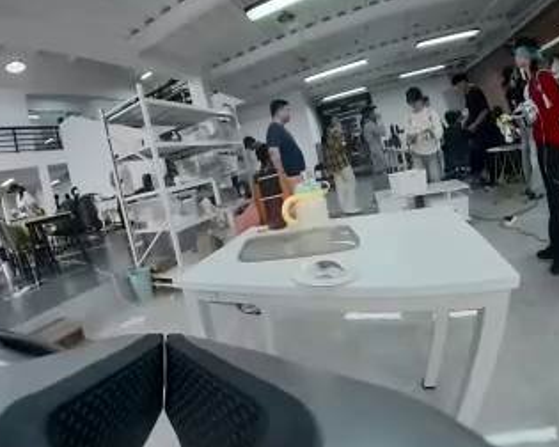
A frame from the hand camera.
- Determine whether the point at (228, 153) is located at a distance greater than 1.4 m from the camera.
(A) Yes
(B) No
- A
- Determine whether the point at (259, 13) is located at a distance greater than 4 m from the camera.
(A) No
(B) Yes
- A
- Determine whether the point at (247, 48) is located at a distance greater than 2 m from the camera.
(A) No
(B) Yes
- B
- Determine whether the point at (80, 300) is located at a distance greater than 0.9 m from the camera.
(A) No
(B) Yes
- B
